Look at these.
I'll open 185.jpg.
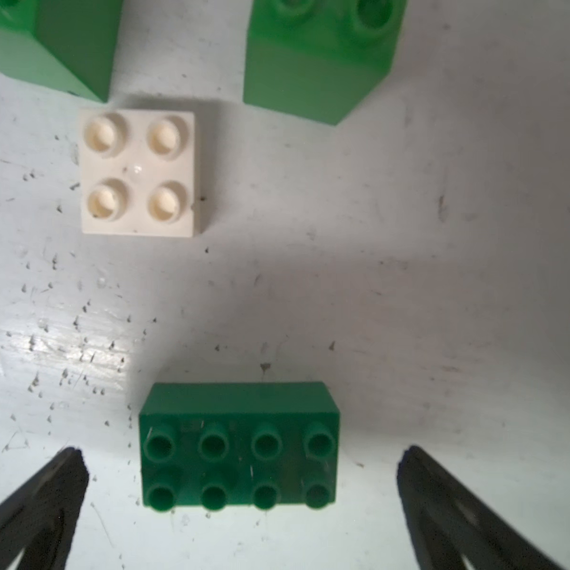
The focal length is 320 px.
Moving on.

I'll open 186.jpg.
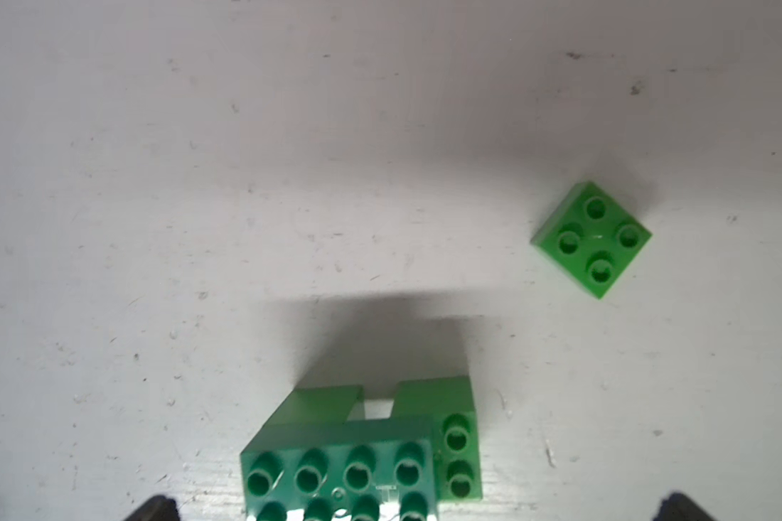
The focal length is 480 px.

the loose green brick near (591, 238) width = 3.5 centimeters
